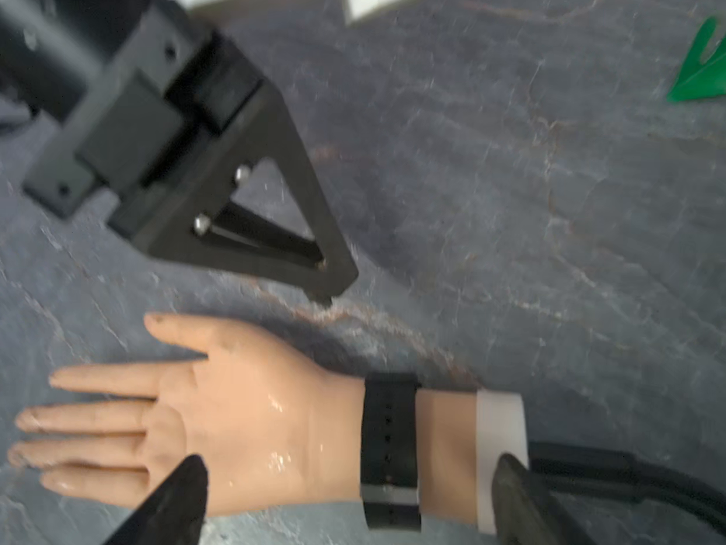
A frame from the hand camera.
* **the watch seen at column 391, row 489 left-right offset from the fingertips:** right: 0.6 in
* **the watch z-depth:** 5.6 in
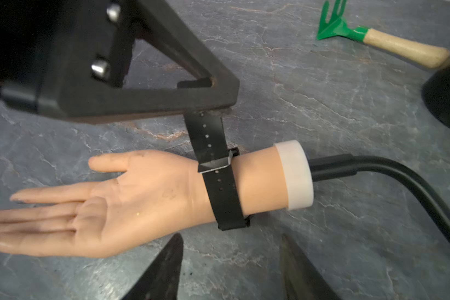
* **the black pot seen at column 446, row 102 left-right offset from the fingertips:** right: 8.8 in
* **the black pot z-depth:** 7.5 in
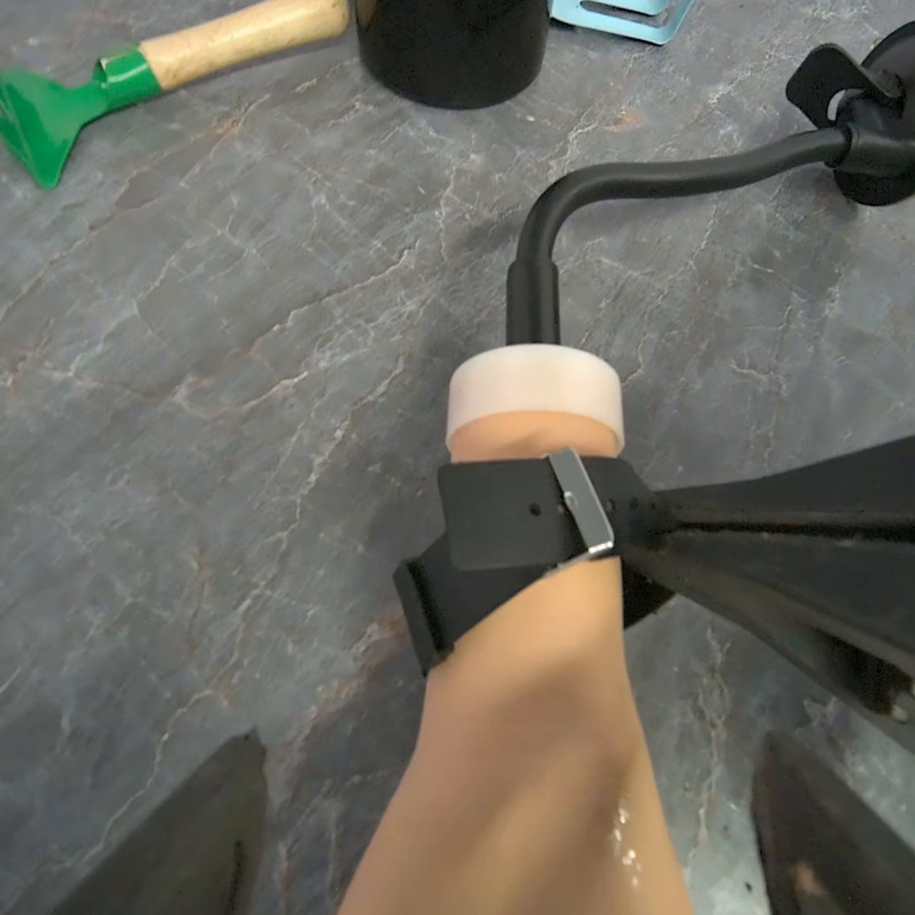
* **the black gooseneck stalk seen at column 889, row 139 left-right offset from the fingertips:** right: 6.3 in
* **the black gooseneck stalk seen at column 889, row 139 z-depth:** 9.5 in
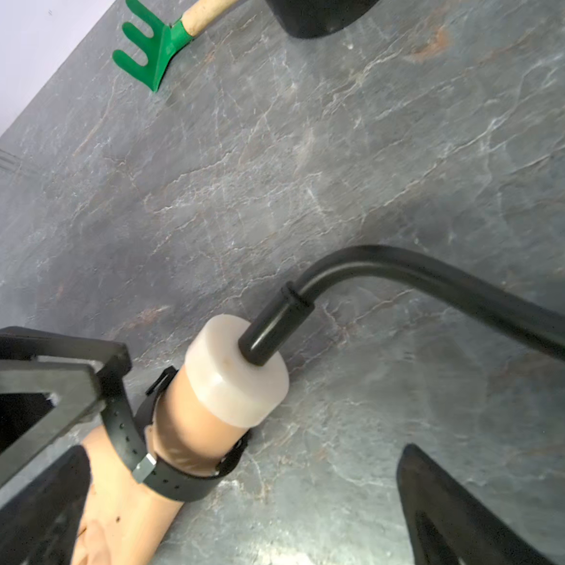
* **the black pot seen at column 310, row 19 left-right offset from the fingertips:** right: 1.6 in
* **the black pot z-depth:** 7.8 in
